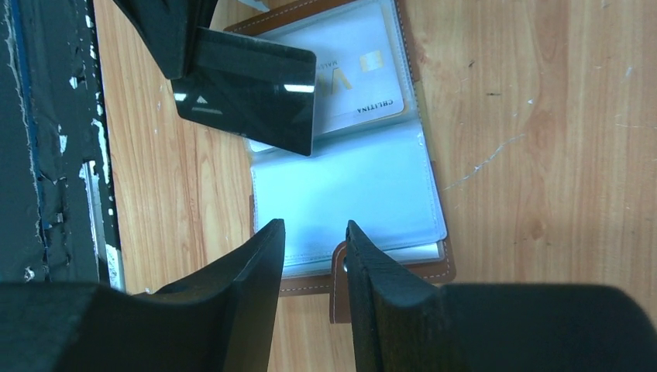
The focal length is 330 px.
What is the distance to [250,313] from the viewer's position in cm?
8.3

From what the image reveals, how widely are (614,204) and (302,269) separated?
153 millimetres

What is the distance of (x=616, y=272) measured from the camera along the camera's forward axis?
0.523 ft

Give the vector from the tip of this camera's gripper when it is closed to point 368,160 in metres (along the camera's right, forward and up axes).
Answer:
(0.028, 0.020, 0.031)

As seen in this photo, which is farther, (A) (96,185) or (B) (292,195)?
(A) (96,185)

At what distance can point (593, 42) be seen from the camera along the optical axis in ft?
0.498

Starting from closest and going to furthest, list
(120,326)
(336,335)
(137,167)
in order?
(120,326) < (336,335) < (137,167)

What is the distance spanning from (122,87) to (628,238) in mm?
300

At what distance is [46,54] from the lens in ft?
0.760

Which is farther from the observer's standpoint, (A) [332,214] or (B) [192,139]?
(B) [192,139]

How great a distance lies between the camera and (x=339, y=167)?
0.174 metres

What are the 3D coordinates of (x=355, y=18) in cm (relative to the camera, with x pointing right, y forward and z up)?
(1.5, 16.4, 8.1)

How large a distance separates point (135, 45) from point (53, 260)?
0.563 feet

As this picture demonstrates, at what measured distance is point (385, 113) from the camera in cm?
16.5

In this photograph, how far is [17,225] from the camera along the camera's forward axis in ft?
0.828

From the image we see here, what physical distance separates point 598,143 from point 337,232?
0.430ft

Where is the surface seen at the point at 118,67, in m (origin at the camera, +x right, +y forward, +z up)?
(-0.137, 0.218, 0.077)

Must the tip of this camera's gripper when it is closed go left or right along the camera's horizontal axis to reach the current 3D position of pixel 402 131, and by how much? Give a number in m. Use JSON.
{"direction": "right", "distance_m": 0.044}

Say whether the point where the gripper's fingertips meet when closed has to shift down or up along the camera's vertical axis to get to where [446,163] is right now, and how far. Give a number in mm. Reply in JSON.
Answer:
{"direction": "up", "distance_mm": 30}

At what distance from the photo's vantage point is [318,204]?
6.91 inches

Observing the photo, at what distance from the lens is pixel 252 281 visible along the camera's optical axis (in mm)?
87

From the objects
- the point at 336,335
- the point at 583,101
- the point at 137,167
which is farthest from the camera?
the point at 137,167

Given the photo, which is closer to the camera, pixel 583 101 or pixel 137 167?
pixel 583 101

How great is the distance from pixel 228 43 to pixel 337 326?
16.6 centimetres

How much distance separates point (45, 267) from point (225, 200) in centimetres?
16.2

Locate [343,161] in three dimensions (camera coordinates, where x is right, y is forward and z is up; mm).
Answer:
(9, 173, 12)

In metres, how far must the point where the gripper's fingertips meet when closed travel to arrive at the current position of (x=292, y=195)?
0.034
